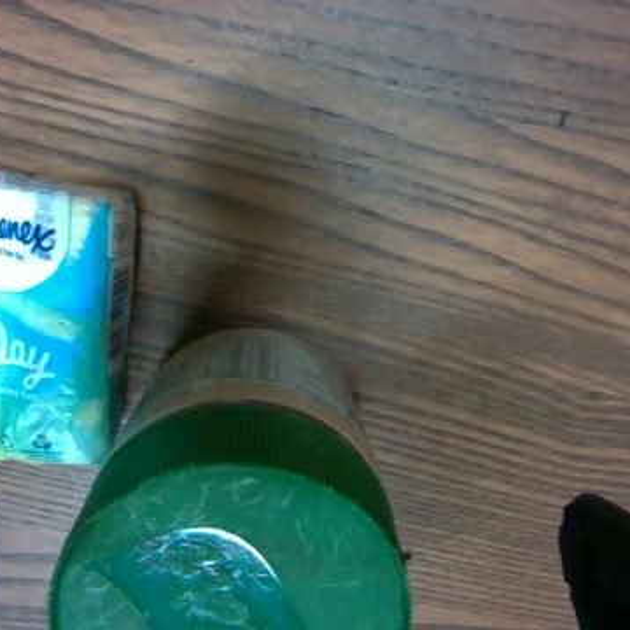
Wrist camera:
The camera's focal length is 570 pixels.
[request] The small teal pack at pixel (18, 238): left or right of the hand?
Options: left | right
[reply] left
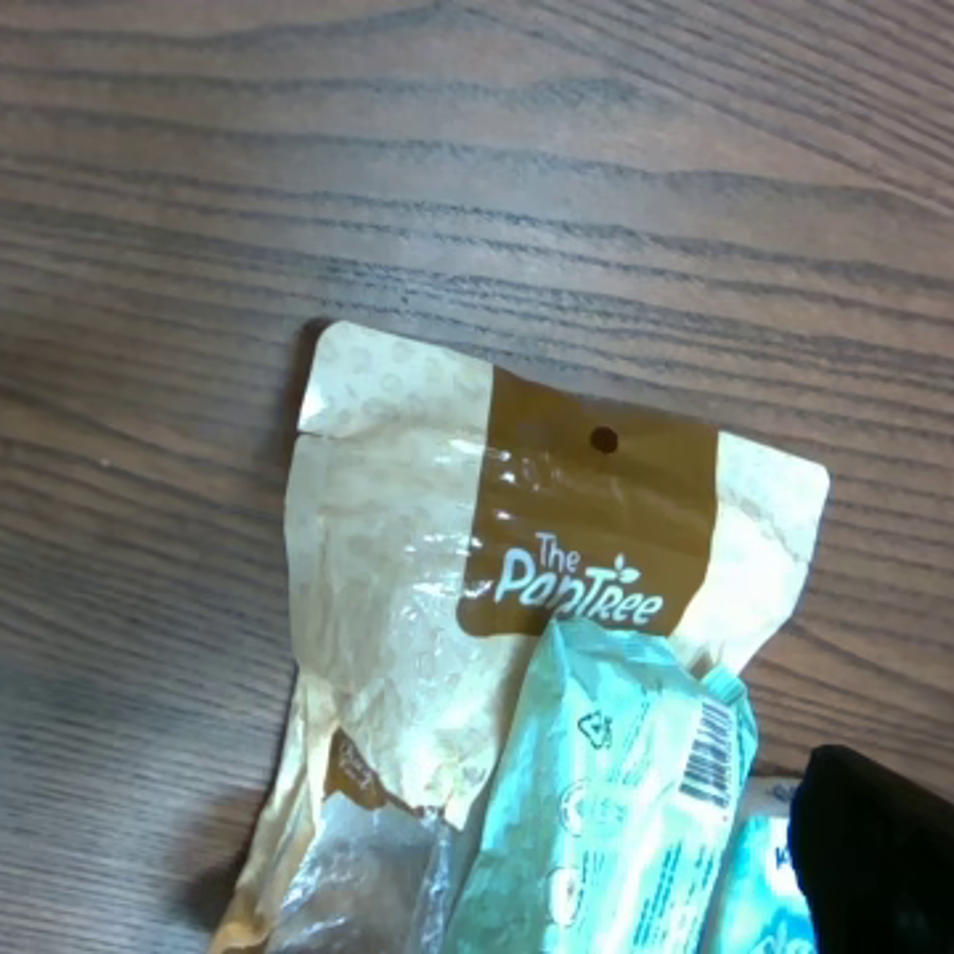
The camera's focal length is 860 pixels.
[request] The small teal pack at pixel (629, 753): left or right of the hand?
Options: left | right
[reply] right
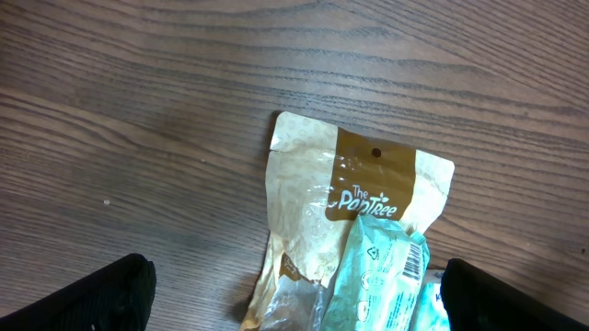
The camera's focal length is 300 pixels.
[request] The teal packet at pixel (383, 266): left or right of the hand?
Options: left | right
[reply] right
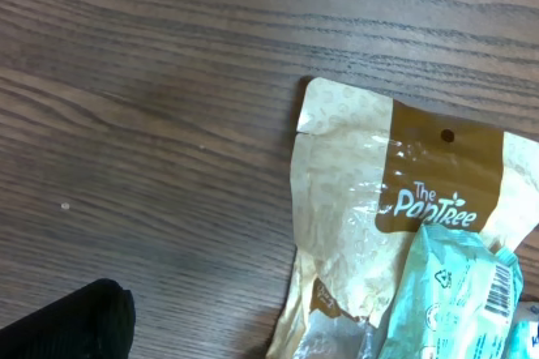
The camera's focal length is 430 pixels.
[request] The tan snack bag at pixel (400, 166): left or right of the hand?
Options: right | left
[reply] right
